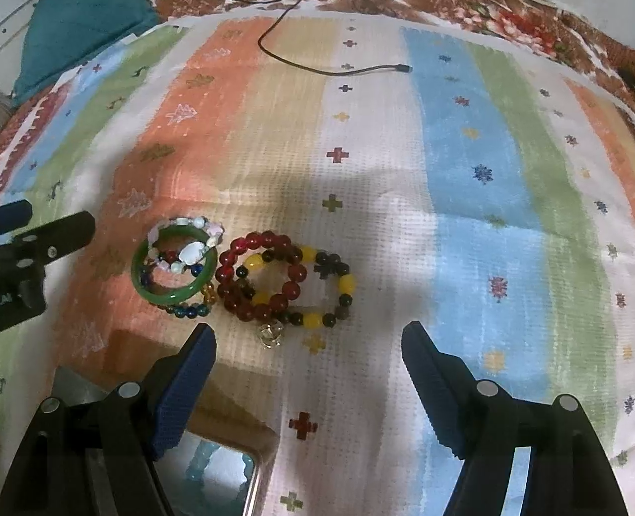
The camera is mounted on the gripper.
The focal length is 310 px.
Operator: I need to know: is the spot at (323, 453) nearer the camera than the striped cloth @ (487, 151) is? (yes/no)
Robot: yes
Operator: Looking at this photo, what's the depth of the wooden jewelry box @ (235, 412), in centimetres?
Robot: 18.9 cm
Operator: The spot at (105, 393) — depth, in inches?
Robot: 5.0 in
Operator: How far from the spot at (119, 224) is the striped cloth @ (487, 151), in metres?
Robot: 0.380 m
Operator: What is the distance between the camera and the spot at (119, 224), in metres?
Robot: 0.248 m
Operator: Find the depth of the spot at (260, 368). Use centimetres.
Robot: 20.1 cm
